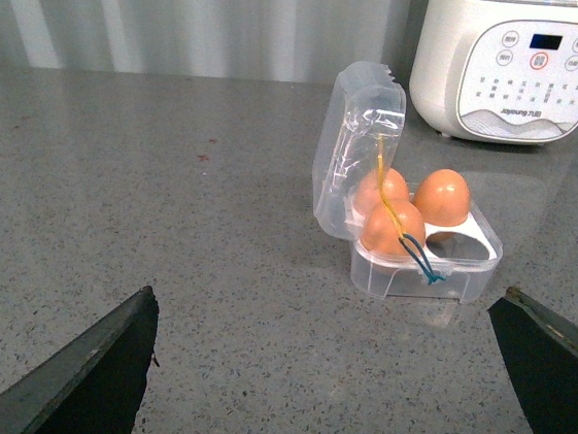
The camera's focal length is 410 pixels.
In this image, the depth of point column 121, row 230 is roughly 328 millimetres.
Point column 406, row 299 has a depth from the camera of 275 millimetres.
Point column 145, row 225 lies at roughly 335 millimetres from the camera.
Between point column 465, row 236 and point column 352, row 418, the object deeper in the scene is point column 465, row 236.
